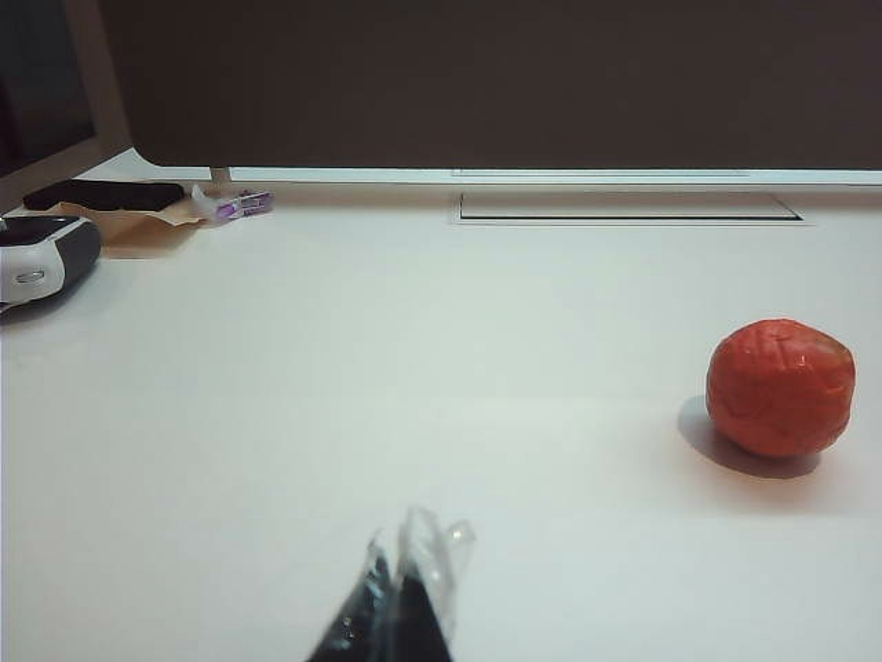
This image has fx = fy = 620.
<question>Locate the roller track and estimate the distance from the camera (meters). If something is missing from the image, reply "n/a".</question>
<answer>n/a</answer>
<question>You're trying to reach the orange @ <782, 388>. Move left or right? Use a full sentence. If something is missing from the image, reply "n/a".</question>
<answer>To reach the orange @ <782, 388>, the hand has to go right.</answer>
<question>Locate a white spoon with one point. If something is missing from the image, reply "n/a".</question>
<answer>n/a</answer>
